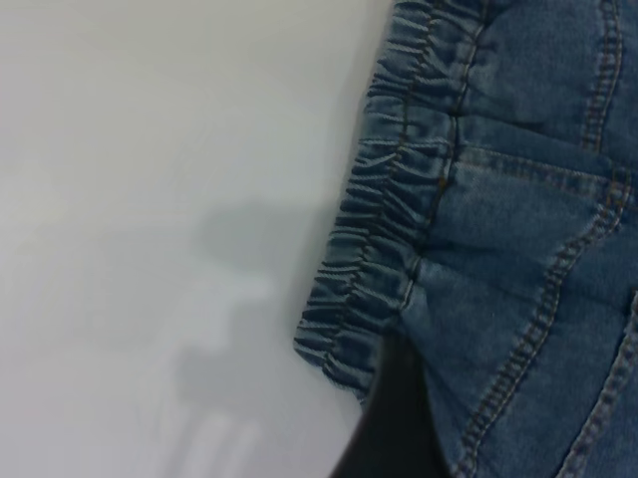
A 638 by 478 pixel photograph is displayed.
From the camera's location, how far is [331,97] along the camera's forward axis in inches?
11.56

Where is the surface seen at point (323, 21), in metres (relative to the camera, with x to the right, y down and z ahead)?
(-0.001, -0.108, 0.295)

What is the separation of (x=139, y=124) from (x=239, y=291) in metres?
0.092

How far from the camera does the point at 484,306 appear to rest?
27.9cm

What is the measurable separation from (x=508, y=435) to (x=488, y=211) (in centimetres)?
10.4

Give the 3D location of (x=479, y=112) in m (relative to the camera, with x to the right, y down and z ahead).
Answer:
(0.070, -0.061, 0.277)

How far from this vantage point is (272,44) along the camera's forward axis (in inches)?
11.55

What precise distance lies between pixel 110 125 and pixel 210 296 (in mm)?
93

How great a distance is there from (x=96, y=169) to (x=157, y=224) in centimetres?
3.8

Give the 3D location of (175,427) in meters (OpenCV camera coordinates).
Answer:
(-0.069, 0.084, 0.285)

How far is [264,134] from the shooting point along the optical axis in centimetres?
29.2

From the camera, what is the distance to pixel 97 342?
285 mm

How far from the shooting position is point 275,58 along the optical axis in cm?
29.3

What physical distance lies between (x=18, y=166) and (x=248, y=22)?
0.127 meters

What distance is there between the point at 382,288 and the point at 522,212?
0.070 meters

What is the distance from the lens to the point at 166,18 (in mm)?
291

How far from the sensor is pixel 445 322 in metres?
0.277

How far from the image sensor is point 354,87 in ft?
0.965
